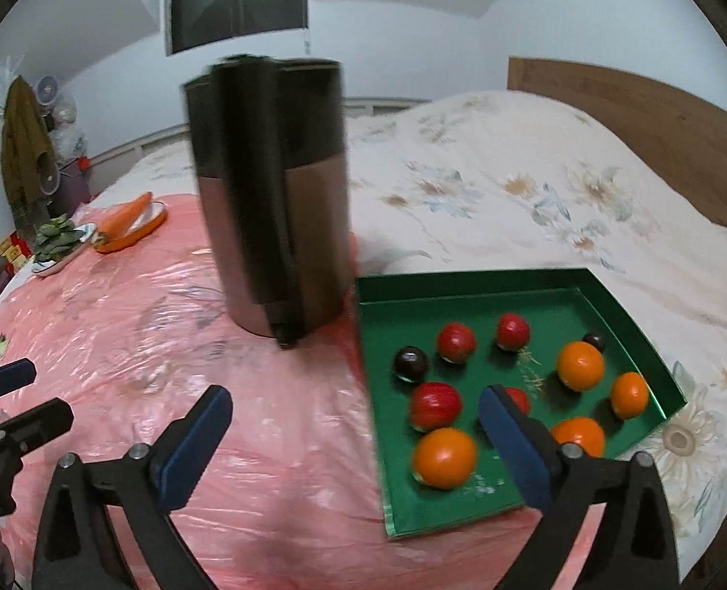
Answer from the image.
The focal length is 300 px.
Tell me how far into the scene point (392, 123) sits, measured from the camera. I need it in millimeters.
999 mm from the camera.
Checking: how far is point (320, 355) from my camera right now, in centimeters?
24.5 cm.
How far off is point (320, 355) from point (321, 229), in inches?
Roughly 4.1 in in a straight line.
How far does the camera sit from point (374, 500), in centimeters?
Estimated at 15.0 cm.
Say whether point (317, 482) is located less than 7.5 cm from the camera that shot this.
No
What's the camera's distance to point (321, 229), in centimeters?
Maybe 23.6 cm.
